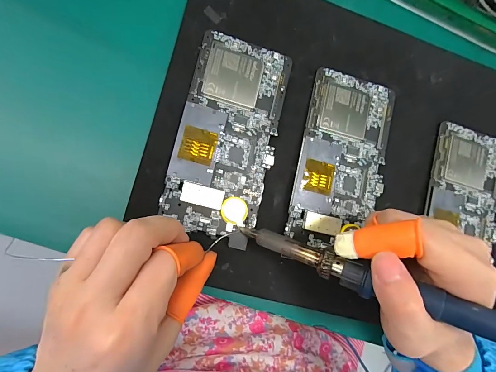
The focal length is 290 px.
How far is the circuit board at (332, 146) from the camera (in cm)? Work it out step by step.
Edge pixels: (355, 77), (322, 247)
Real span ~ 14.1 cm
Span in pixels = sqrt((355 - 322)**2 + (247 - 77)**2) = 173 px
Depth = focal length * real span / span in pixels = 290 * 14.1 / 173 = 23.6 cm
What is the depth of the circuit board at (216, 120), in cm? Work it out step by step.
Edge pixels: (254, 45), (203, 232)
Real span ~ 14.7 cm
Span in pixels = sqrt((254 - 203)**2 + (232 - 45)**2) = 194 px
Depth = focal length * real span / span in pixels = 290 * 14.7 / 194 = 22.0 cm
